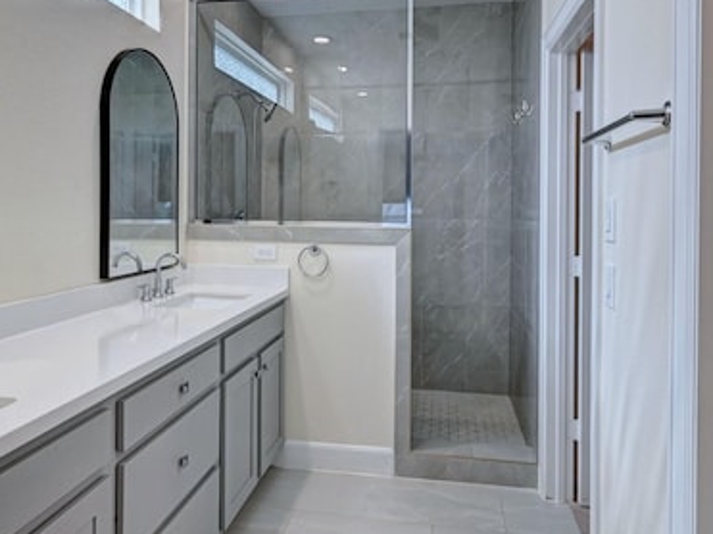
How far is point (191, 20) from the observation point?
114 inches

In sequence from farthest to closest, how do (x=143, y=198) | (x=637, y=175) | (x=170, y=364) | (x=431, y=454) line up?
1. (x=431, y=454)
2. (x=143, y=198)
3. (x=170, y=364)
4. (x=637, y=175)

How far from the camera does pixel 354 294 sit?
9.71ft

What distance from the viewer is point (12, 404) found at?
1244 millimetres

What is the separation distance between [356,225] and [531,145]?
998 millimetres

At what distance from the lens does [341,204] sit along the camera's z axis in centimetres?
348

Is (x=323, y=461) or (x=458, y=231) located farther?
(x=458, y=231)

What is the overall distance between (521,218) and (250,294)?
1.64 metres

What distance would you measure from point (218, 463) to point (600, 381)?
1354mm

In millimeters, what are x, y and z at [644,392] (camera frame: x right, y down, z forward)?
(682, 292, 1438)

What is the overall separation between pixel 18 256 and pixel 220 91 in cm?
174

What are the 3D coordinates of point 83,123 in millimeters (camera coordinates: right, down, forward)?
(-1019, -537, 2080)

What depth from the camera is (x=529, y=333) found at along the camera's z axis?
3.12m

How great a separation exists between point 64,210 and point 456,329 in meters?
2.65

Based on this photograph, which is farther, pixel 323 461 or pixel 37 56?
pixel 323 461

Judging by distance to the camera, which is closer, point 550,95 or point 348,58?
point 550,95

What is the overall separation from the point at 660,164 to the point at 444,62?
9.12 feet

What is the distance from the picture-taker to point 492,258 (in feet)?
12.7

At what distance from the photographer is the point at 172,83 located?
109 inches

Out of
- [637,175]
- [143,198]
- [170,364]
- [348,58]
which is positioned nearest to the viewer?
[637,175]

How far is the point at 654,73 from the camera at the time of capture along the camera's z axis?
4.27ft

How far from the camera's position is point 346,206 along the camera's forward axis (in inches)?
136

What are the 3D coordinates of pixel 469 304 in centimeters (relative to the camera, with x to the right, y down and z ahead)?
(75, 23, 394)
